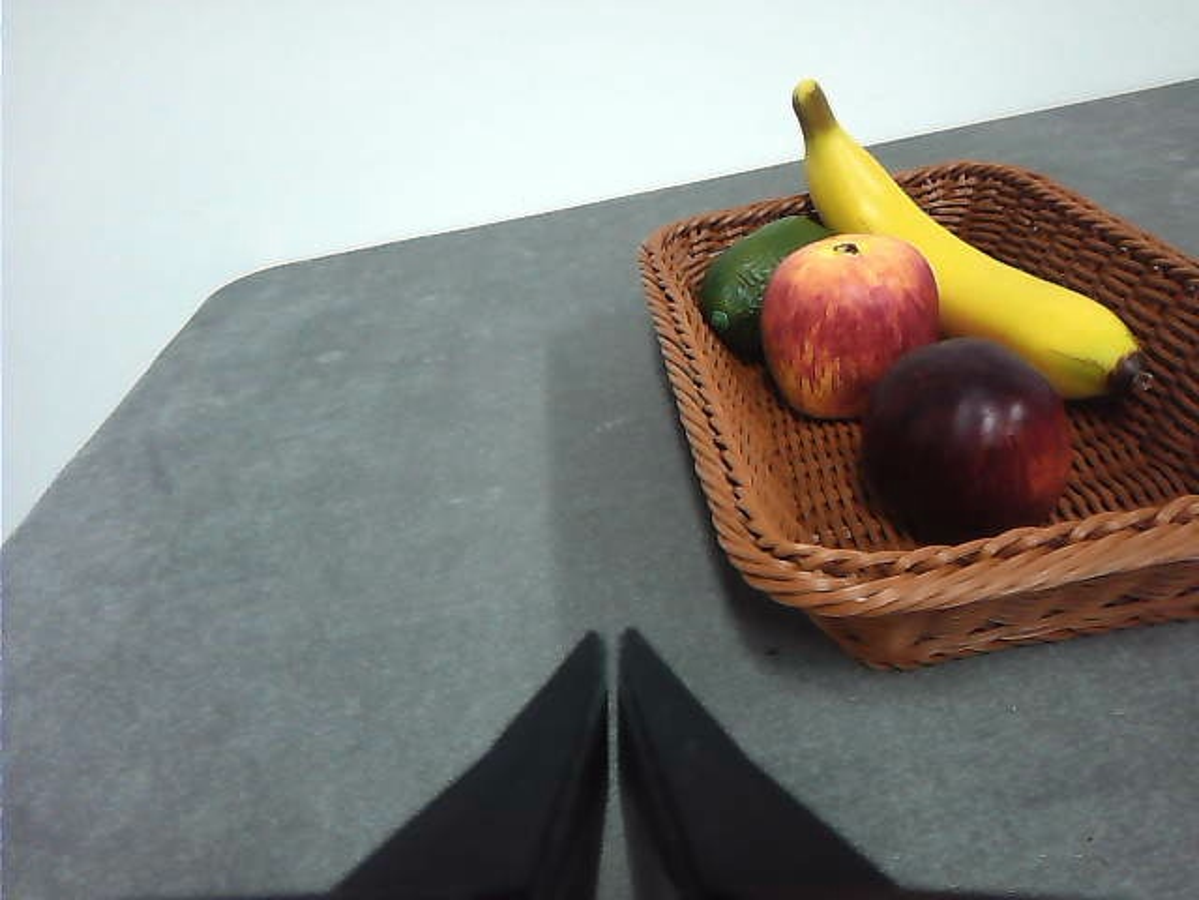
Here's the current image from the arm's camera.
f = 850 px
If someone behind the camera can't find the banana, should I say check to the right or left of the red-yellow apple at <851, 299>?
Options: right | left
right
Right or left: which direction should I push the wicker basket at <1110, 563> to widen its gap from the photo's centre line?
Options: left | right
right
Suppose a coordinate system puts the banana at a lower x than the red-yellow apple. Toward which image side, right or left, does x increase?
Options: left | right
left
